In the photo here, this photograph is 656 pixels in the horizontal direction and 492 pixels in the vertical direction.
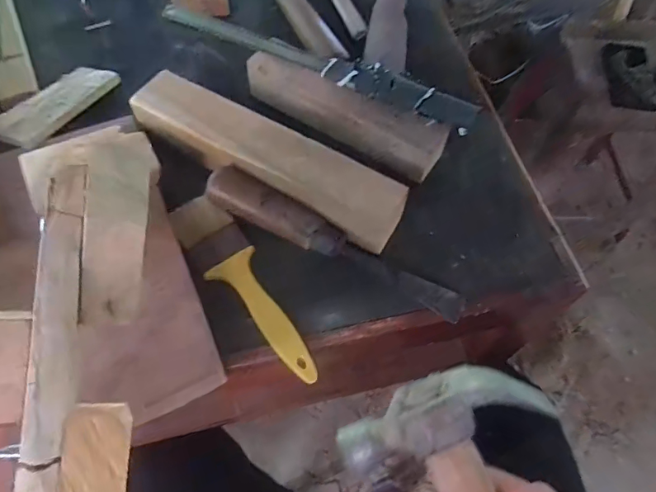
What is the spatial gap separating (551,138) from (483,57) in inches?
12.73

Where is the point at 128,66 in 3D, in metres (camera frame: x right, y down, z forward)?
(-0.207, -0.186, 0.489)

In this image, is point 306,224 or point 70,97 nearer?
point 306,224

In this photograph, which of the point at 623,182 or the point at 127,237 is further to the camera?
the point at 623,182

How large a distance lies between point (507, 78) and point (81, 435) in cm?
118.8

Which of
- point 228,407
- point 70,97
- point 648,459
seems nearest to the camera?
point 70,97

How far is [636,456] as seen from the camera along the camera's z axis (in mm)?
1060

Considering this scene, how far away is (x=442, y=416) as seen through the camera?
25.9cm

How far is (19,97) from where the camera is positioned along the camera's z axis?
1.491 ft

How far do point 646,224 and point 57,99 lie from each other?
4.210 ft

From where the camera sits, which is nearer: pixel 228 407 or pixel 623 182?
pixel 228 407

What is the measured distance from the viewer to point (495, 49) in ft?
3.803

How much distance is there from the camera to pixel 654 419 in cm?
106.7

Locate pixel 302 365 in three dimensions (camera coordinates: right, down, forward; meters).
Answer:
(-0.018, 0.086, 0.336)

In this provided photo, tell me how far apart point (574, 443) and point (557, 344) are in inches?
9.60

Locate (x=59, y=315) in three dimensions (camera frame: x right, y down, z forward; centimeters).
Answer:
(-10.3, 2.7, 18.2)

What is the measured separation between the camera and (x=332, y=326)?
36.4 cm

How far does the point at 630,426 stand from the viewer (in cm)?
107.7

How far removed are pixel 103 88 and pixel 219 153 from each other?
0.152m

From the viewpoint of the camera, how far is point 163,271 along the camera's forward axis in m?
0.359

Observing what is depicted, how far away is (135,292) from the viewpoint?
201 millimetres

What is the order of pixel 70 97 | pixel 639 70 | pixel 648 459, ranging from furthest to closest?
1. pixel 648 459
2. pixel 639 70
3. pixel 70 97

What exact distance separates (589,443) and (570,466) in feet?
2.116
